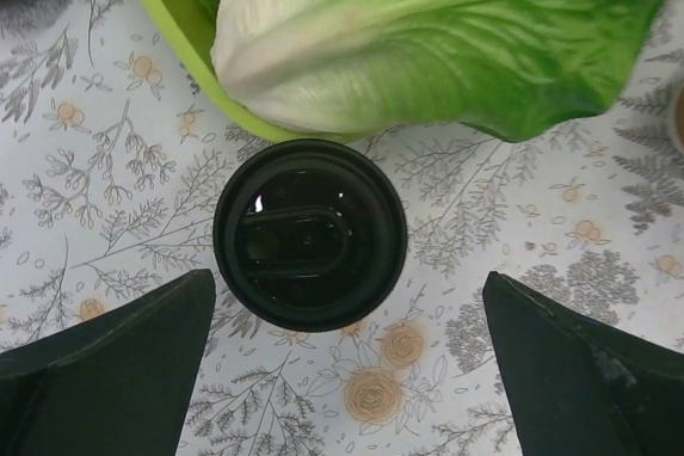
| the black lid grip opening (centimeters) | 8.6 |
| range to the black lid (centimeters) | 20.2 |
